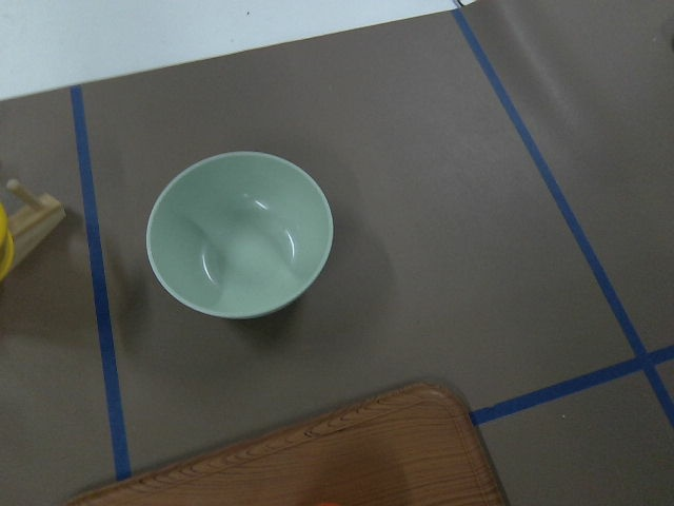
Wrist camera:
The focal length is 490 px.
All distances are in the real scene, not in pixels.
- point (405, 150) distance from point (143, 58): 30.9 cm
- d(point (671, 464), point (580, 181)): 24.4 cm
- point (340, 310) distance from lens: 39.8 cm
